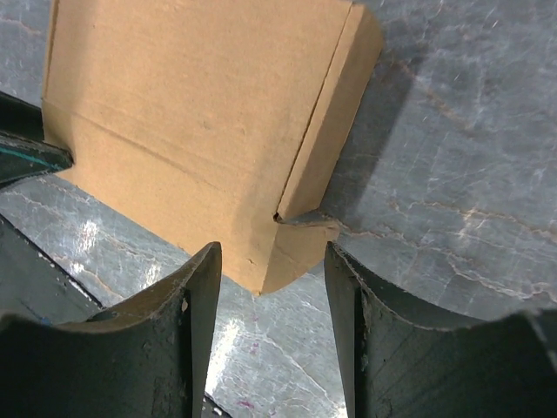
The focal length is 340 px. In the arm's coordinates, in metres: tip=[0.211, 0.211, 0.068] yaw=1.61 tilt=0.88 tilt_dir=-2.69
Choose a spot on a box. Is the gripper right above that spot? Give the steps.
Box: at (202, 113)
Going straight down, the gripper lands at: (281, 246)
Gap right in the picture ≈ -0.037 m
Gap up in the picture ≈ 0.062 m
Picture right, in the arm's axes = (cos(yaw), sin(yaw)) = (cos(1.61), sin(1.61)) = (-0.039, 0.999)
Picture up, in the arm's axes = (-sin(yaw), cos(yaw)) = (-0.999, -0.039)
Move = gap right × picture right + gap up × picture up = -0.037 × (-0.039, 0.999) + 0.062 × (-0.999, -0.039) = (-0.060, -0.039) m
Goal = tip + move = (0.211, 0.211) + (-0.060, -0.039) = (0.151, 0.172) m
Distance to move = √((-0.060)² + (-0.039)²) = 0.072 m
Lined up (within 0.02 m)? 0.072 ≥ 0.02, so no
